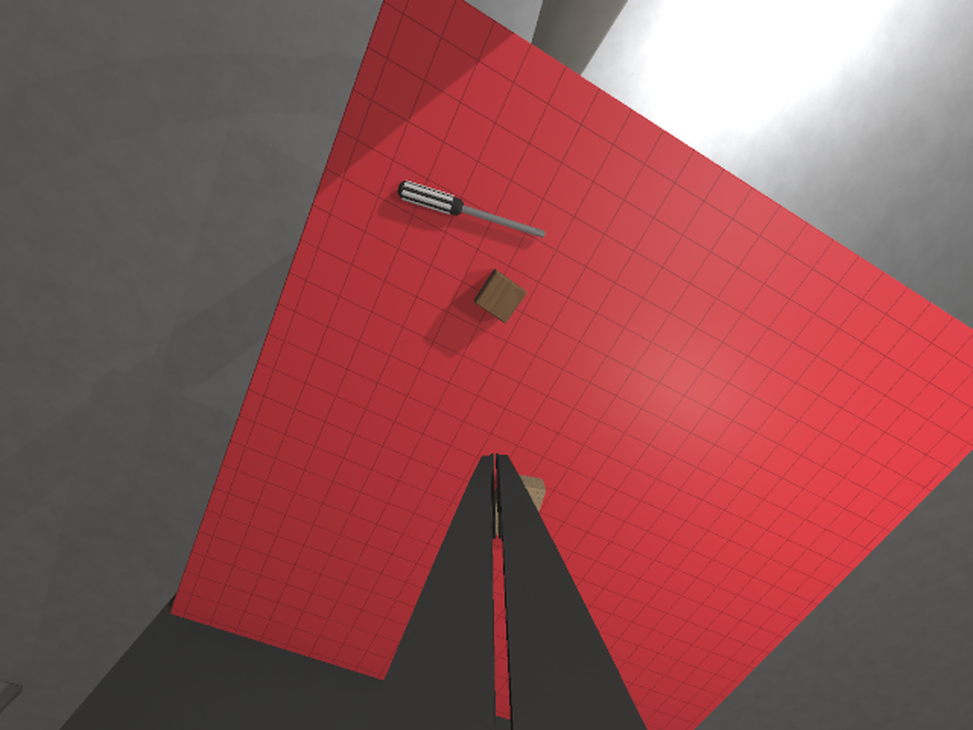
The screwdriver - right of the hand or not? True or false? False.
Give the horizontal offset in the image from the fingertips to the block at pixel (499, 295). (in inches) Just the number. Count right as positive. 0.3
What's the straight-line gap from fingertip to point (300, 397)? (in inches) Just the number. 13.7
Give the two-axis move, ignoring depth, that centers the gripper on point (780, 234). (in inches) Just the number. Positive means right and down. (11.3, -3.5)
